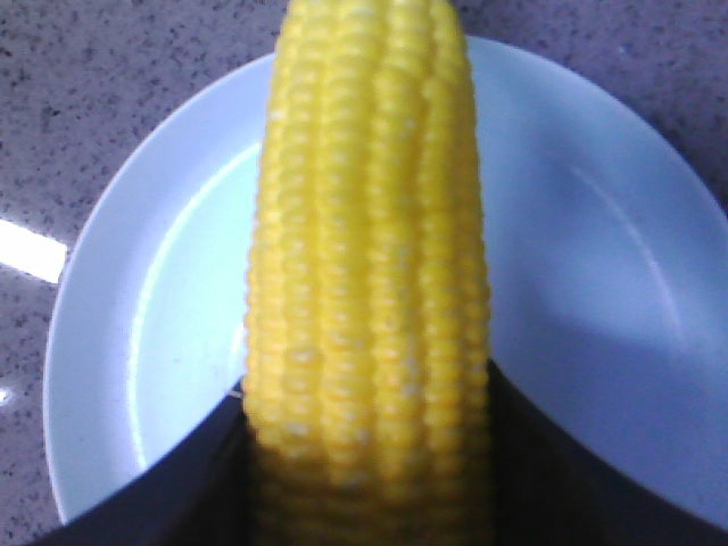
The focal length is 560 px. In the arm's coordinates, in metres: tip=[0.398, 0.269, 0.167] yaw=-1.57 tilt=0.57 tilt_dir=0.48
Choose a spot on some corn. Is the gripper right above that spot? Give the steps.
Corn: pixel (370, 262)
Spot straight below the gripper: (414, 395)
Error right in the picture: about 0.008 m, after correcting for the viewing angle (in raw pixels, the point is left of the landing spot)
Error up in the picture: about 0.028 m
Picture right, in the arm's axes = (cos(yaw), sin(yaw)) = (cos(-1.57), sin(-1.57)) = (0.001, -1.000)
Picture up, in the arm's axes = (-sin(yaw), cos(yaw)) = (1.000, 0.001)
Move = error right * picture right + error up * picture up = 0.008 * (0.001, -1.000) + 0.028 * (1.000, 0.001) = (0.028, -0.008) m
Target = tip + move = (0.398, 0.269) + (0.028, -0.008) = (0.426, 0.261) m
Distance to move = sqrt(0.028^2 + (-0.008)^2) = 0.029 m
Lined up (within 0.02 m)? 0.029 >= 0.02, so no
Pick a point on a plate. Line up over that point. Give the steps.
Plate: pixel (603, 286)
Spot straight below the gripper: (414, 395)
Error right in the picture: about 0.049 m
Error up in the picture: about 0.028 m
Picture right, in the arm's axes = (cos(yaw), sin(yaw)) = (cos(-1.57), sin(-1.57)) = (0.001, -1.000)
Picture up, in the arm's axes = (-sin(yaw), cos(yaw)) = (1.000, 0.001)
Move = error right * picture right + error up * picture up = 0.049 * (0.001, -1.000) + 0.028 * (1.000, 0.001) = (0.028, -0.049) m
Target = tip + move = (0.398, 0.269) + (0.028, -0.049) = (0.426, 0.220) m
Distance to move = sqrt(0.028^2 + (-0.049)^2) = 0.056 m
Lined up before moving (within 0.02 m)? 0.056 >= 0.02, so no
